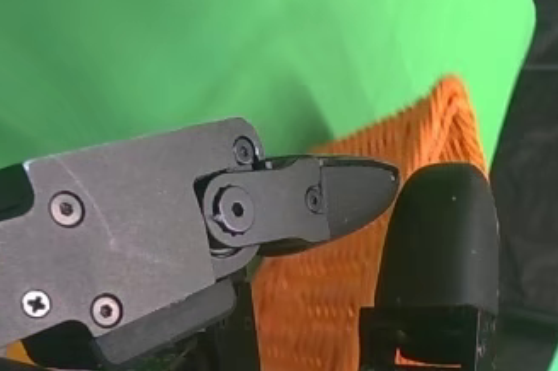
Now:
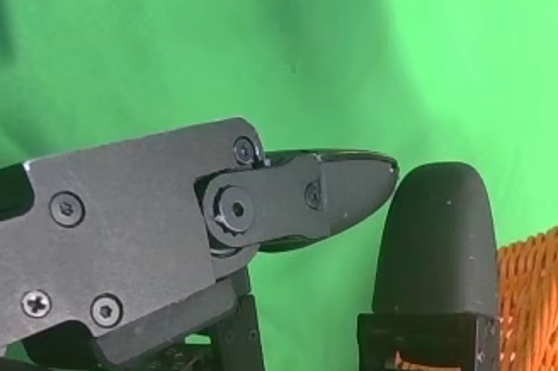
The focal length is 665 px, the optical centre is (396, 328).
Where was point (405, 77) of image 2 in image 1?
out of view
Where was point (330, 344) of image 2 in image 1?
hidden
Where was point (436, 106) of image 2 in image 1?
out of view
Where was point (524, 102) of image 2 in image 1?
out of view
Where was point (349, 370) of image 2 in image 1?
hidden
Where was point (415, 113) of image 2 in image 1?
out of view
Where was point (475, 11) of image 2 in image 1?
out of view
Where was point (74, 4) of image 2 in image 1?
out of view
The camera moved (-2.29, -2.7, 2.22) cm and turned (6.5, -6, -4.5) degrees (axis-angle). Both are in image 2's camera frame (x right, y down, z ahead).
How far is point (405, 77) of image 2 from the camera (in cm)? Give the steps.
Match in image 1: out of view, so can't triangulate
Estimated depth ≈ 31.6 cm
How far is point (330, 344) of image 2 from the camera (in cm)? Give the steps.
Match in image 1: hidden, so can't triangulate
Estimated depth ≈ 29.6 cm
